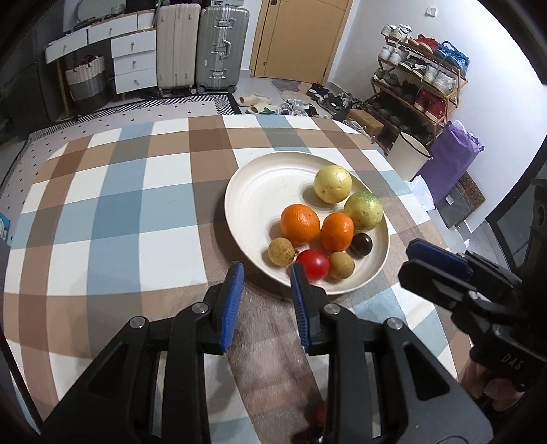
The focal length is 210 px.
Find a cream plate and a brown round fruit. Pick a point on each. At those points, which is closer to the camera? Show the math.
Cream plate: at (274, 181), depth ≈ 26.6 cm
Brown round fruit: at (280, 250), depth ≈ 18.7 cm
Compare the depths: 18.7 < 26.6
Answer: brown round fruit
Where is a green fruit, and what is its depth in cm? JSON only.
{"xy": [363, 207], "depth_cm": 21.6}
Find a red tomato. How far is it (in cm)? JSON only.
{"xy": [314, 261], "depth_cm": 18.1}
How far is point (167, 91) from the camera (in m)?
1.281
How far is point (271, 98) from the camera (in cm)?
151.4
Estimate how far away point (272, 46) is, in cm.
159.9
